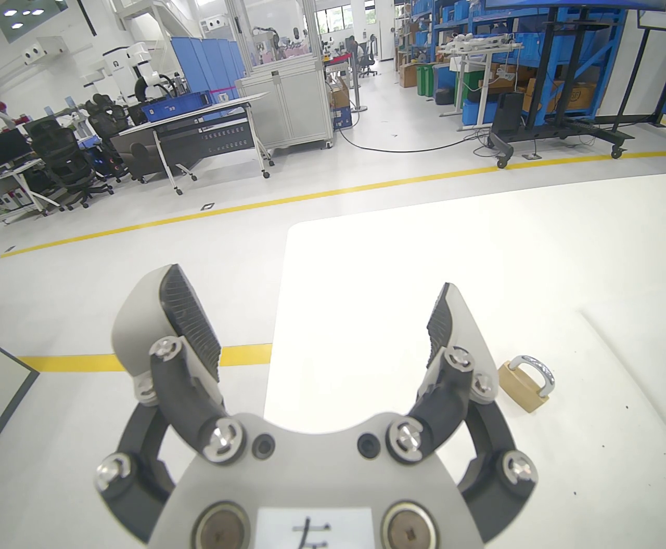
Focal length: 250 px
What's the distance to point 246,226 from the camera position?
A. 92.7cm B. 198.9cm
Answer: B
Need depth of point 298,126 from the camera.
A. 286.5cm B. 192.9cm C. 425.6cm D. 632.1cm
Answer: A
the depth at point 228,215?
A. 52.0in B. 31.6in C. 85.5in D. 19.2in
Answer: C
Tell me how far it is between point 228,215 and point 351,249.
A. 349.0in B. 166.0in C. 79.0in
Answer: C
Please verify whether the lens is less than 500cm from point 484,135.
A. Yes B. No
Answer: A
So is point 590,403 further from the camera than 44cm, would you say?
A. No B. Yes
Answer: A
